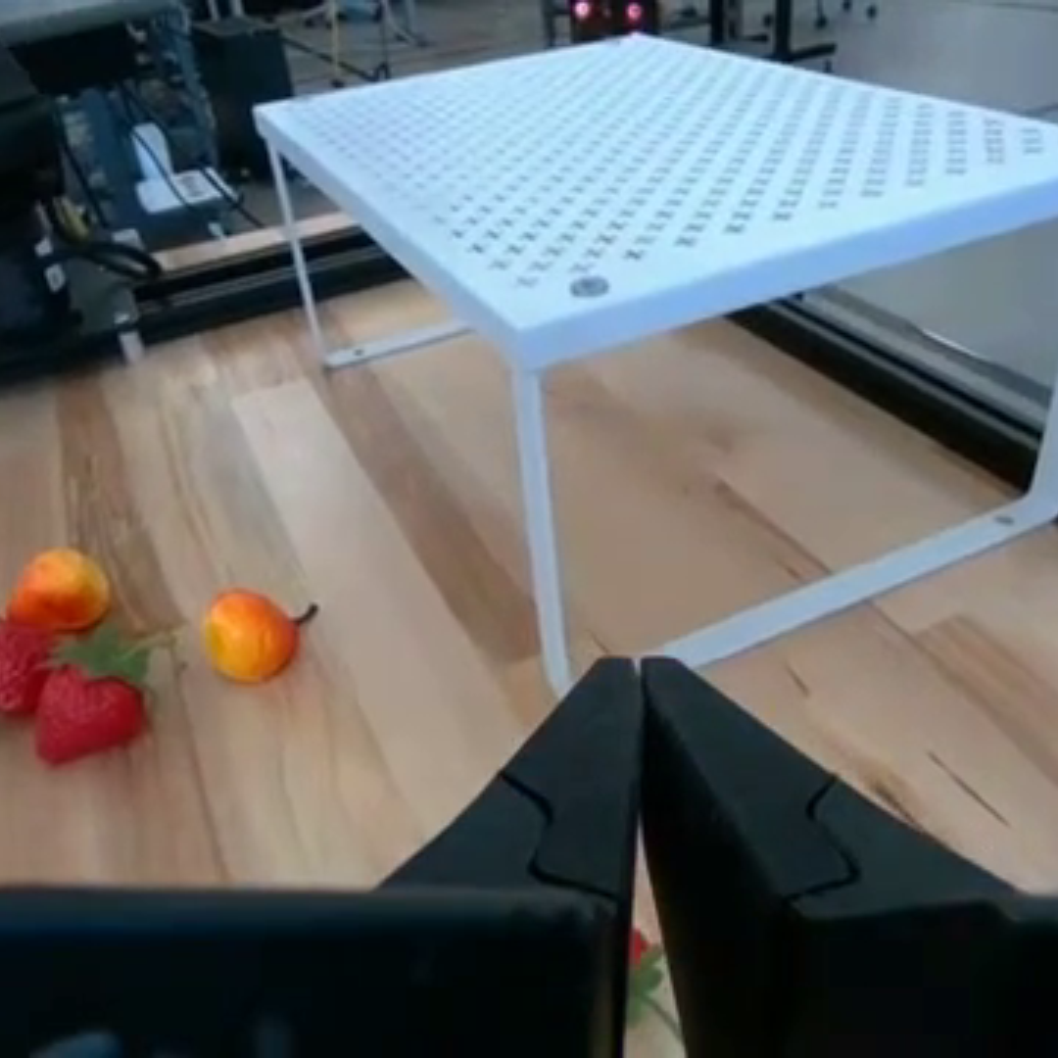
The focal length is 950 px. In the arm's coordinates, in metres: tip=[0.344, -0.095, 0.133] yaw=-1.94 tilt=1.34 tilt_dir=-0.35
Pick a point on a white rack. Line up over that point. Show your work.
White rack: pixel (692, 163)
Where the gripper would land: below the image
Gap right in the image: about 0.036 m
Gap up in the image: about 0.256 m
Image right, in the arm's axes = (cos(yaw), sin(yaw)) = (cos(-1.94), sin(-1.94)) = (-0.361, -0.933)
Image up, in the arm's axes = (-sin(yaw), cos(yaw)) = (0.933, -0.361)
Move = gap right * image right + gap up * image up = 0.036 * (-0.361, -0.933) + 0.256 * (0.933, -0.361) = (0.226, -0.126) m
Goal = tip + move = (0.344, -0.095) + (0.226, -0.126) = (0.570, -0.221) m
Distance to move = sqrt(0.226^2 + (-0.126)^2) = 0.259 m
Lined up already (within 0.02 m)? 0.259 >= 0.02, so no
